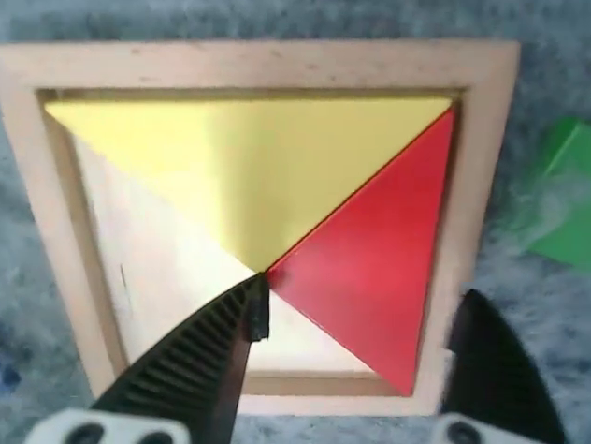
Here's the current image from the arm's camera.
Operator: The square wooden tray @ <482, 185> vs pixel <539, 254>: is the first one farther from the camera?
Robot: no
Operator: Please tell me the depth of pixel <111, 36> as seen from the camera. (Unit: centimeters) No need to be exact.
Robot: approx. 11 centimeters
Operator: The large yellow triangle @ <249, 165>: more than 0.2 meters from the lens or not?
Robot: no
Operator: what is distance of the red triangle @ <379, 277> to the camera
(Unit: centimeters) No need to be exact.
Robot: approx. 13 centimeters
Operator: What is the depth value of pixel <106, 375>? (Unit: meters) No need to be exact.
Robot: approx. 0.15 meters
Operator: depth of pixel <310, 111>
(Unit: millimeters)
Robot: approx. 106 millimeters
